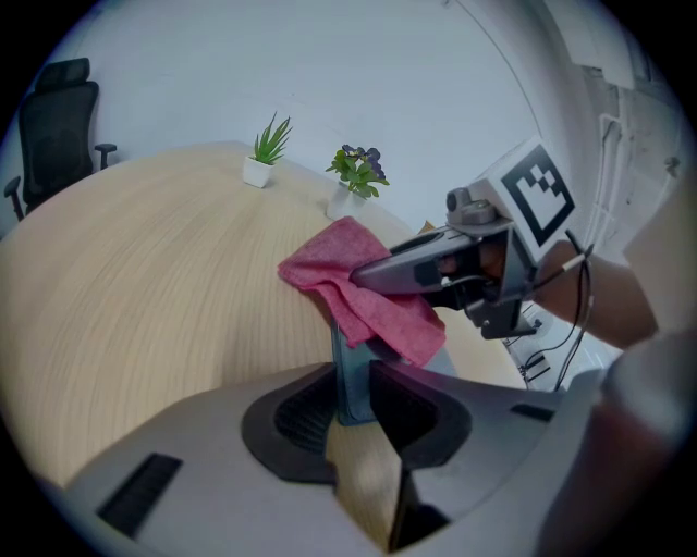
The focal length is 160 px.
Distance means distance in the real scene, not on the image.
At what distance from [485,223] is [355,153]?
0.252 meters

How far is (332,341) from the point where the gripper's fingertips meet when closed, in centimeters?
3.1

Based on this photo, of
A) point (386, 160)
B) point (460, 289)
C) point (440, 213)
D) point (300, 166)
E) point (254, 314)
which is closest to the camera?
point (254, 314)

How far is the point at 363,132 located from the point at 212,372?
980 millimetres

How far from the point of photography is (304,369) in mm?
91

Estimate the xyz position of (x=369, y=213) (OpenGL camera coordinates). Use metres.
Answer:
(0.078, 0.231, -0.571)

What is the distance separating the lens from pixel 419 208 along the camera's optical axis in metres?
0.980

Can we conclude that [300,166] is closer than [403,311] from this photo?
No

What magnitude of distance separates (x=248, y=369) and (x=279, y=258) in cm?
11.7

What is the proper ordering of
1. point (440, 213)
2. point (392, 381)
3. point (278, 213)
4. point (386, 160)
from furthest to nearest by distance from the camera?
point (440, 213)
point (386, 160)
point (278, 213)
point (392, 381)

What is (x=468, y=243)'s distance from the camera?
101mm

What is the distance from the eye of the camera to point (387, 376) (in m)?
0.082

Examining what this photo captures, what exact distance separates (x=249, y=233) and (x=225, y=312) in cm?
11.0

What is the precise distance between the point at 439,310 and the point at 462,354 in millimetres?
91

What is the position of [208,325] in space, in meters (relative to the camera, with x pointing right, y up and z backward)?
(-0.094, -0.033, -0.089)

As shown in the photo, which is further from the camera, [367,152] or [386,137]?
[386,137]

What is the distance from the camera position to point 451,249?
10.7cm

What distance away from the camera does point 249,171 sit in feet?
0.786

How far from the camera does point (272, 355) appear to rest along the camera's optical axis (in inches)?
3.96

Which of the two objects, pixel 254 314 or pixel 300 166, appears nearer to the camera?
pixel 254 314

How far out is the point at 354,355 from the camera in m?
0.124

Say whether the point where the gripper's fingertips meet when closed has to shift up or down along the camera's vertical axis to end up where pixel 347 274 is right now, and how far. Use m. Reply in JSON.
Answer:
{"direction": "up", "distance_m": 0.056}

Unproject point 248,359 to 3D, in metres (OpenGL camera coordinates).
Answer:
(-0.064, -0.053, -0.090)

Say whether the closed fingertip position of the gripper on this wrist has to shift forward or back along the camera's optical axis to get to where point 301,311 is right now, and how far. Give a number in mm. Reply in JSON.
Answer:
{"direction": "forward", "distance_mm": 29}

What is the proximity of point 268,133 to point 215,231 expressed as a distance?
21.4cm

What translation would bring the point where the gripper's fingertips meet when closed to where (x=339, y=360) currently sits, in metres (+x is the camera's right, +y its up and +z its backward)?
(-0.015, -0.009, -0.005)

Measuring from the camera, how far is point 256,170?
24.1cm
